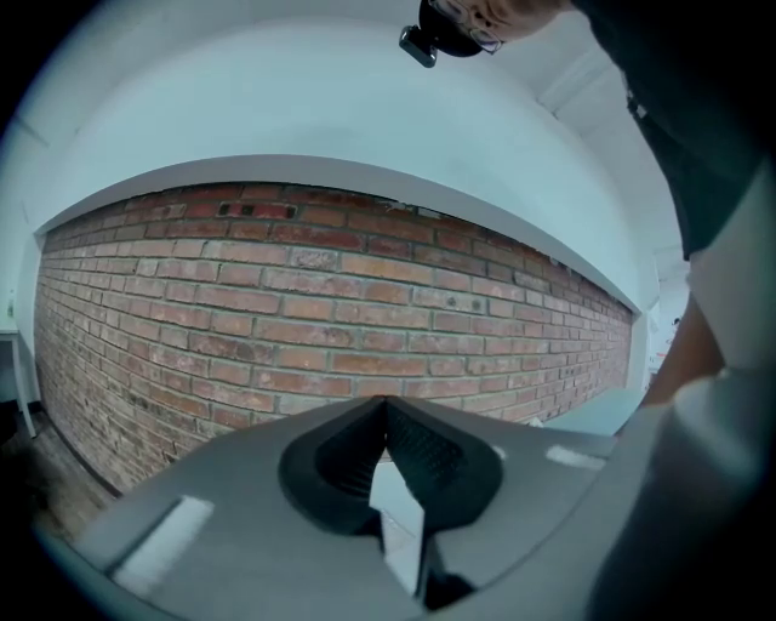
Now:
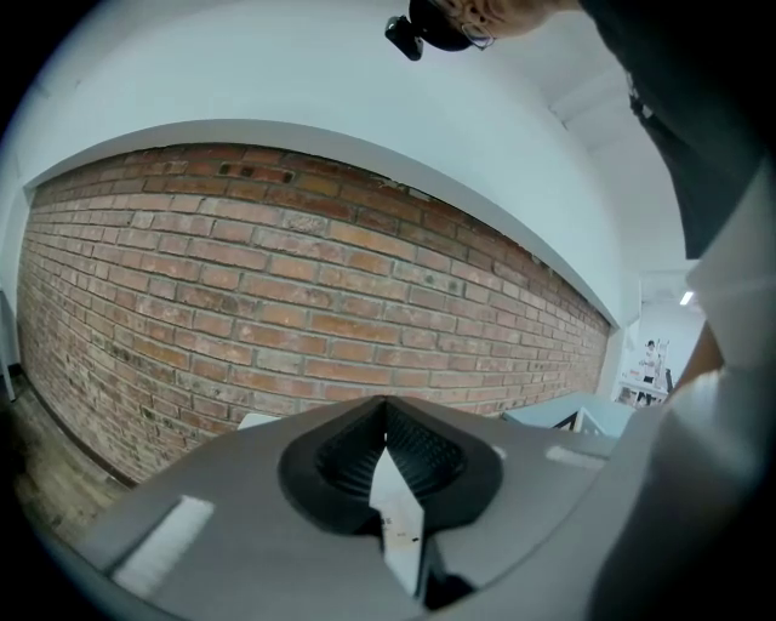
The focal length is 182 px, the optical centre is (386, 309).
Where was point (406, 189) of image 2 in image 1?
[415, 209]
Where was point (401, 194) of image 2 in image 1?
[411, 215]
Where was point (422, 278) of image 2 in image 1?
[444, 301]
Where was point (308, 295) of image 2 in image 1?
[326, 335]
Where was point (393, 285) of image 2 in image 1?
[414, 313]
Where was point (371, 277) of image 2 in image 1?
[391, 307]
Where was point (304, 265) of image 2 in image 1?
[319, 303]
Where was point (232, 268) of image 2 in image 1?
[243, 314]
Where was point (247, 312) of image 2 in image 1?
[264, 358]
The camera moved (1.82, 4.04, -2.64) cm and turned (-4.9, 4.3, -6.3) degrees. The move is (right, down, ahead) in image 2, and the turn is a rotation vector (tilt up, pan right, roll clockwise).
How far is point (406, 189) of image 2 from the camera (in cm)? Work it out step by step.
In image 1: (415, 209)
Lens distortion: too large to triangulate
Depth by eye ≈ 46.7 cm
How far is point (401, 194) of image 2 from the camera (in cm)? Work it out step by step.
In image 1: (411, 215)
Lens distortion: too large to triangulate
Depth by eye ≈ 46.4 cm
